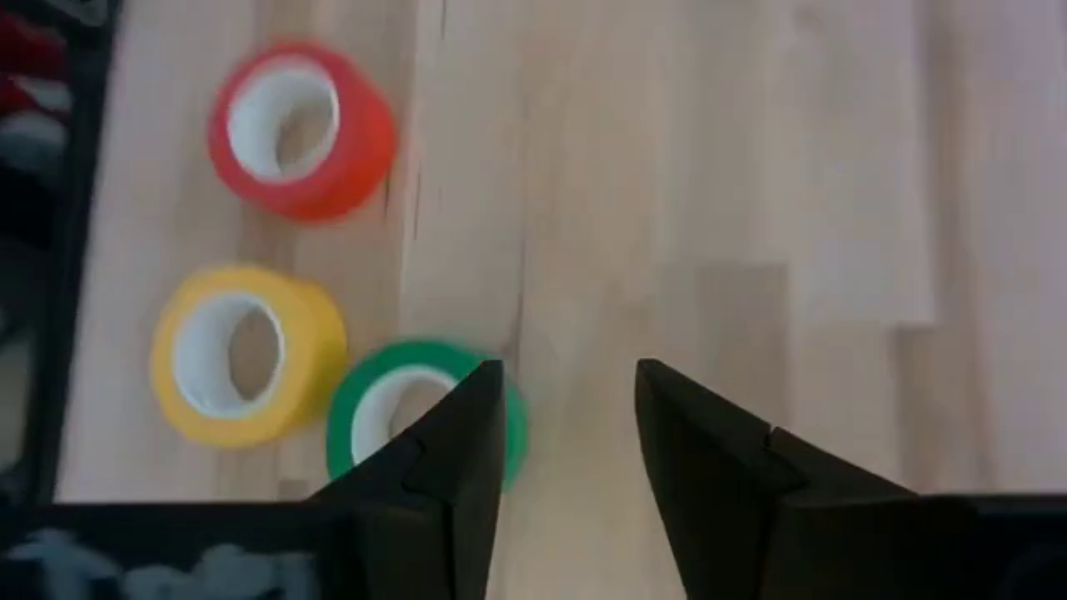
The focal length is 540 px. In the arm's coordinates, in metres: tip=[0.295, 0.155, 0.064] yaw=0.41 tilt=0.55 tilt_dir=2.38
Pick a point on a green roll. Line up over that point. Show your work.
Green roll: pixel (412, 360)
Where the gripper would land: (617, 389)
Offset right in the image ≈ -0.066 m
Offset up in the image ≈ 0.009 m
Image right, in the arm's axes = (cos(yaw), sin(yaw)) = (cos(0.41), sin(0.41)) = (0.917, 0.399)
Image up, in the arm's axes = (-sin(yaw), cos(yaw)) = (-0.399, 0.917)
Move = offset right × image right + offset up × image up = -0.066 × (0.917, 0.399) + 0.009 × (-0.399, 0.917) = (-0.064, -0.018) m
New position = tip + move = (0.295, 0.155) + (-0.064, -0.018) = (0.231, 0.137) m
Length of the move = √((-0.064)² + (-0.018)²) = 0.066 m
Lined up before the move (within 0.02 m)? 0.066 ≥ 0.02, so no
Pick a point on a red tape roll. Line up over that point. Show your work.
Red tape roll: pixel (294, 75)
Where the gripper would land: (617, 389)
Offset right in the image ≈ -0.111 m
Offset up in the image ≈ 0.111 m
Image right, in the arm's axes = (cos(yaw), sin(yaw)) = (cos(0.41), sin(0.41)) = (0.917, 0.399)
Image up, in the arm's axes = (-sin(yaw), cos(yaw)) = (-0.399, 0.917)
Move = offset right × image right + offset up × image up = -0.111 × (0.917, 0.399) + 0.111 × (-0.399, 0.917) = (-0.146, 0.057) m
New position = tip + move = (0.295, 0.155) + (-0.146, 0.057) = (0.149, 0.212) m
Length of the move = √((-0.146)² + 0.057²) = 0.157 m
Lined up before the move (within 0.02 m)? 0.157 ≥ 0.02, so no
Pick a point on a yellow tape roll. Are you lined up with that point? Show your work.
Yellow tape roll: pixel (220, 419)
Where the gripper would land: (617, 389)
Offset right in the image ≈ -0.127 m
Offset up in the image ≈ -0.010 m
Image right, in the arm's axes = (cos(yaw), sin(yaw)) = (cos(0.41), sin(0.41)) = (0.917, 0.399)
Image up, in the arm's axes = (-sin(yaw), cos(yaw)) = (-0.399, 0.917)
Move = offset right × image right + offset up × image up = -0.127 × (0.917, 0.399) + (-0.010) × (-0.399, 0.917) = (-0.112, -0.060) m
New position = tip + move = (0.295, 0.155) + (-0.112, -0.060) = (0.183, 0.095) m
Length of the move = √((-0.112)² + (-0.060)²) = 0.127 m
Lined up (within 0.02 m)? 0.127 ≥ 0.02, so no
